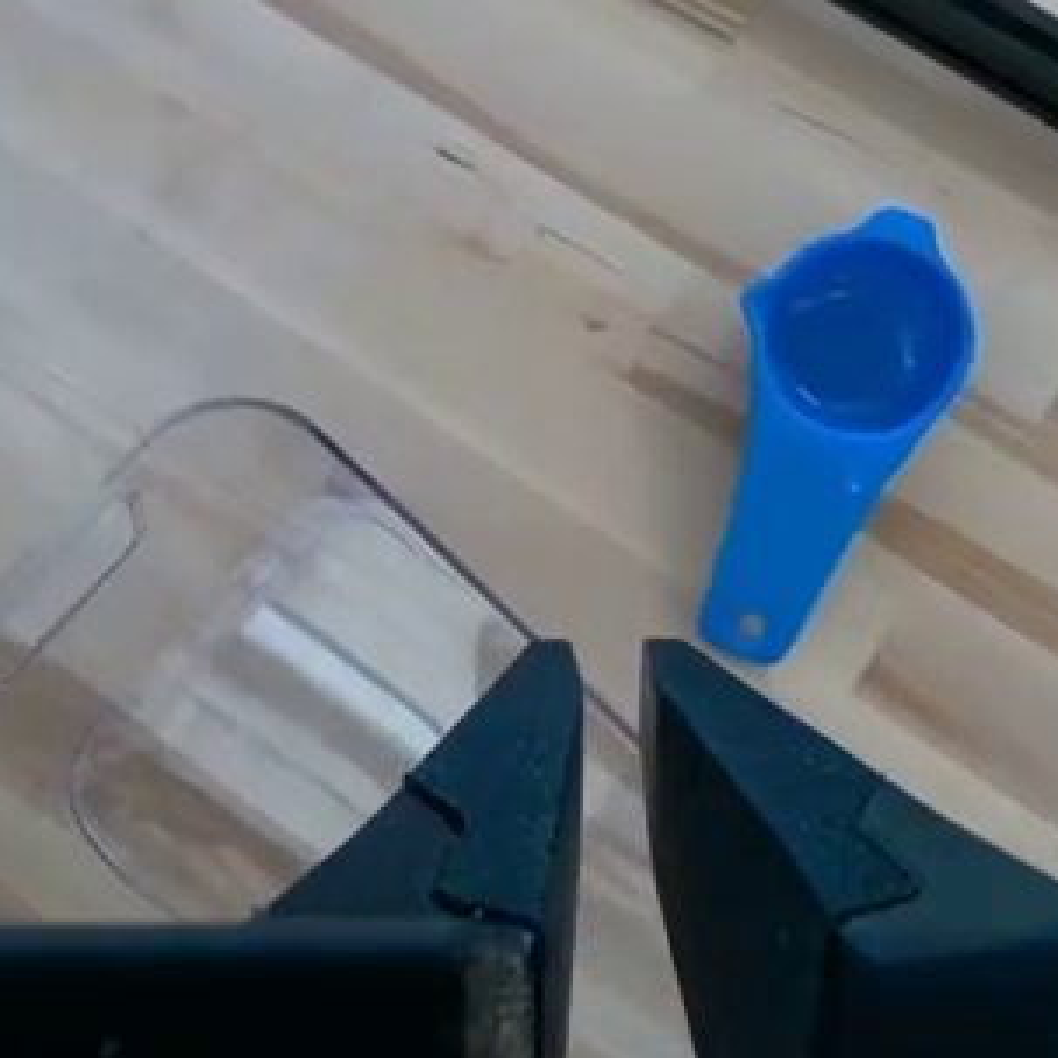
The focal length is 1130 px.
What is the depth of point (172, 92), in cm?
38.6
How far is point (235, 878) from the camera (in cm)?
36.2
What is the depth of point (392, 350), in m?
0.371
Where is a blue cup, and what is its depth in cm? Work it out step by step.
Position in the image: (839, 389)
Edge pixels: (815, 614), (874, 210)
Apparent size = sqrt((874 - 815)**2 + (614 - 210)**2) = 408 px
Actual size ~ 11.8 cm
Depth = focal length * actual size / apparent size = 1130 * 11.8 / 408 = 32.7 cm
